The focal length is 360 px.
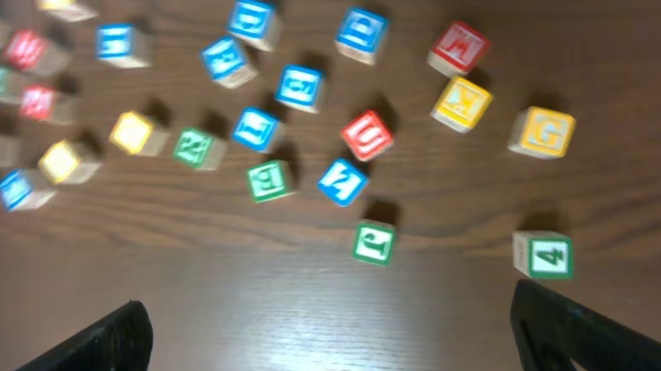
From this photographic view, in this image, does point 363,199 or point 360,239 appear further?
point 363,199

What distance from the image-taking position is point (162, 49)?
0.348m

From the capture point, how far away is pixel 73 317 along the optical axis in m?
0.368

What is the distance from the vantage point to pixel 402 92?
315 millimetres

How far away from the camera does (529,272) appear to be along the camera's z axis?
0.272m

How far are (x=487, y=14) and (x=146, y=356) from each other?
334 mm

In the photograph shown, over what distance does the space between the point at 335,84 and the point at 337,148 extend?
0.189 feet

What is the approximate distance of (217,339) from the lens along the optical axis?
13.54 inches

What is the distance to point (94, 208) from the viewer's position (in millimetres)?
363

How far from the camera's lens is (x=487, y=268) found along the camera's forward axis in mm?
306

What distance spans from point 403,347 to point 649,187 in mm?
235

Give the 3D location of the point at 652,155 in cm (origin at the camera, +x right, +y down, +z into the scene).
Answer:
(25.0, -2.3, 28.7)

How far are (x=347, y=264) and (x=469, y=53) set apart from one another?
19.9 cm

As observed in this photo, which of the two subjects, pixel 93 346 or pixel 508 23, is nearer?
pixel 93 346

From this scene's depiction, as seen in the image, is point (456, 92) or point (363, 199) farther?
point (363, 199)

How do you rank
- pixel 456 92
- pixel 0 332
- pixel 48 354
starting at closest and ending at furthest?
pixel 48 354 < pixel 456 92 < pixel 0 332

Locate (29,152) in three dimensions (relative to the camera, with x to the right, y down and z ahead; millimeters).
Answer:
(-325, -36, 374)

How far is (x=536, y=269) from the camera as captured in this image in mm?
272

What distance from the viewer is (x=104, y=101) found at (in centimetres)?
35.9

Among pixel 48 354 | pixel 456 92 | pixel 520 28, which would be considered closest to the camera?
pixel 48 354

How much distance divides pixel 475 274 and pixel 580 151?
0.130 m

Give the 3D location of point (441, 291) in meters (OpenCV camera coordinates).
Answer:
(0.096, 0.092, 0.312)

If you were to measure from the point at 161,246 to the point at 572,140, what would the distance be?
0.381 m
